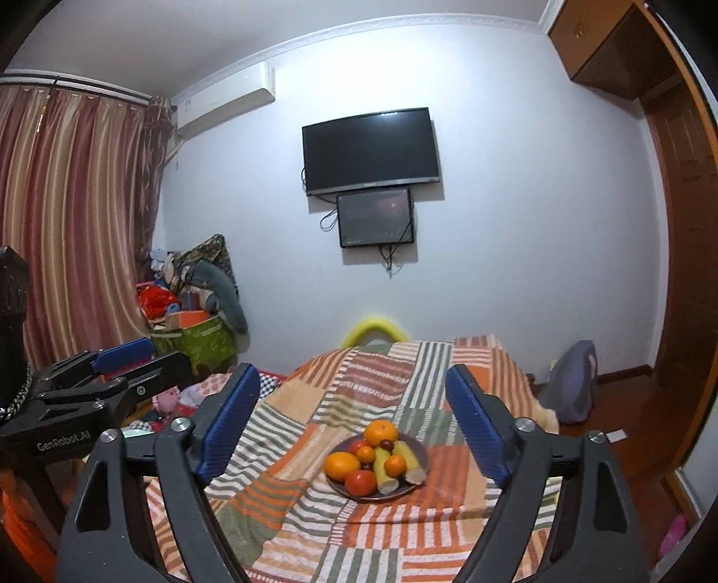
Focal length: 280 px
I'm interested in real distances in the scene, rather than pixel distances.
the spot at <333, 184> ↔ the spot at <560, 126> distance	1.41 m.
Euclidean the spot at <206, 128>–the spot at <138, 417>	1.95 m.
the spot at <560, 126>/the spot at <244, 157> farther from lens	The spot at <244, 157>.
point-to-point distance the spot at <351, 121>–the spot at <244, 157>	0.76 m.
the spot at <372, 296> z distance from camera	1.53 m.
the spot at <138, 417> z-depth	0.80 m.
more distant of the spot at <206, 128> / the spot at <351, 121>	The spot at <206, 128>.
camera range to the spot at <333, 184>	1.39 m.
